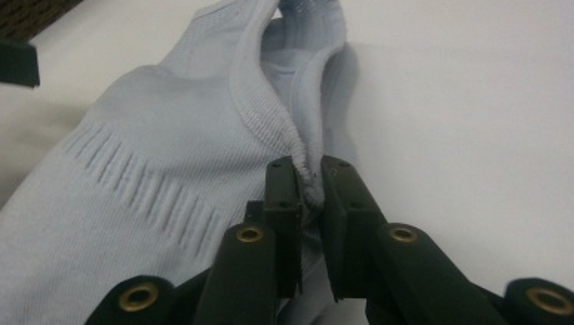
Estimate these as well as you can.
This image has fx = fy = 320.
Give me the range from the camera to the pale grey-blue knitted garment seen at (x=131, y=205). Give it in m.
The depth is 0.126 m.

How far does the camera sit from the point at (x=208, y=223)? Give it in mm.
Looks like 122 mm.

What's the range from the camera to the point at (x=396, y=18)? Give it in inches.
Depth: 11.6 in.

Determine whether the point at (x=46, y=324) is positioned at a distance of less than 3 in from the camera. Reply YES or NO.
NO.

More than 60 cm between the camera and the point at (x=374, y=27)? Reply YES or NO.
NO.

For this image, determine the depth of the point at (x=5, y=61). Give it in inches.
It's 6.6 in away.

